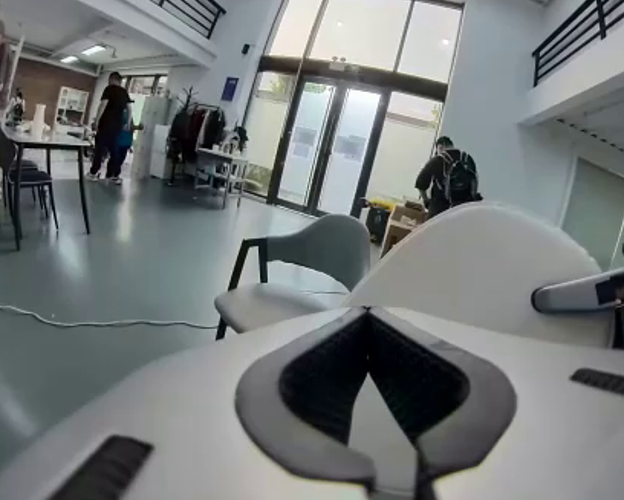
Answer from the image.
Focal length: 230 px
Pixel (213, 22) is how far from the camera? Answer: 328.8 centimetres
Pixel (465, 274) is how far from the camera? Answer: 21.0 centimetres
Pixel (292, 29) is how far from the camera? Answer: 325.1 centimetres
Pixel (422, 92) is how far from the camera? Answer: 277.3 centimetres
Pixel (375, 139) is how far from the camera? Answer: 327.7 centimetres
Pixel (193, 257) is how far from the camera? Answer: 194.7 centimetres
